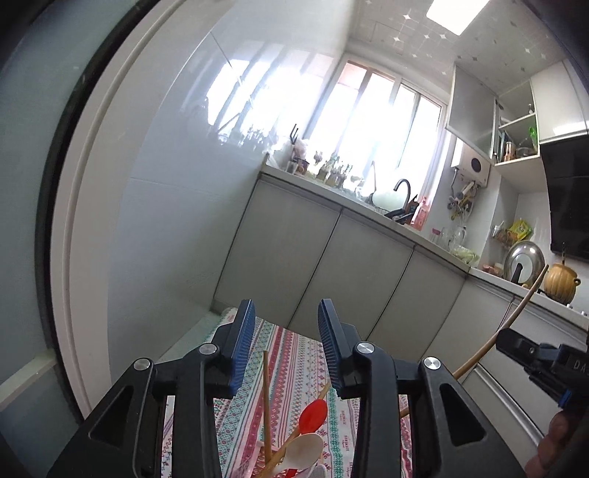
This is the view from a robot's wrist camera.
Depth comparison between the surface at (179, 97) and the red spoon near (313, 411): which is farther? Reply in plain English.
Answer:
Of the surface at (179, 97) and the red spoon near (313, 411), the one sitting further away is the surface at (179, 97).
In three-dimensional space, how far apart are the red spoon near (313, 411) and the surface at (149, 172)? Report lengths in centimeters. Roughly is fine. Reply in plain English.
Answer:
The real-world distance between the red spoon near (313, 411) and the surface at (149, 172) is approximately 43 cm.
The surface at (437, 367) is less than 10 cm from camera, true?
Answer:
yep
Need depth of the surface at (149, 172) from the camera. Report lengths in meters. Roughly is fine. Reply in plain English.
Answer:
The camera is separated from the surface at (149, 172) by 0.34 m.
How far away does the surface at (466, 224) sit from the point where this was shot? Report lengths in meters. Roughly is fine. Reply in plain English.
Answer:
From the lens, the surface at (466, 224) is about 1.41 m away.
